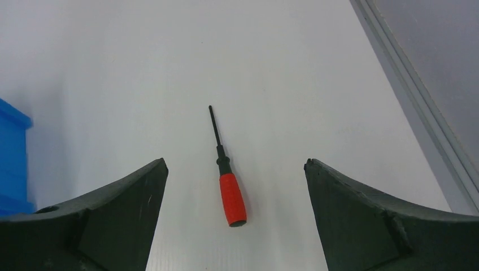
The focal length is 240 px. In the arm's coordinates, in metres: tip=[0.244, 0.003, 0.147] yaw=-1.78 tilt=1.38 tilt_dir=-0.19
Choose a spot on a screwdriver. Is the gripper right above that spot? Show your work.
Screwdriver: at (231, 197)
Where the gripper would land: (245, 208)
Offset right in the image ≈ -0.015 m
Offset up in the image ≈ 0.011 m
Image right, in the arm's axes = (cos(yaw), sin(yaw)) = (cos(-1.78), sin(-1.78)) = (-0.208, -0.978)
Image up, in the arm's axes = (-sin(yaw), cos(yaw)) = (0.978, -0.208)
Move = offset right × image right + offset up × image up = -0.015 × (-0.208, -0.978) + 0.011 × (0.978, -0.208) = (0.014, 0.012) m
Goal = tip + move = (0.244, 0.003) + (0.014, 0.012) = (0.258, 0.015) m
Length of the move = √(0.014² + 0.012²) = 0.018 m
Lined up (within 0.02 m)? 0.018 < 0.02, so yes
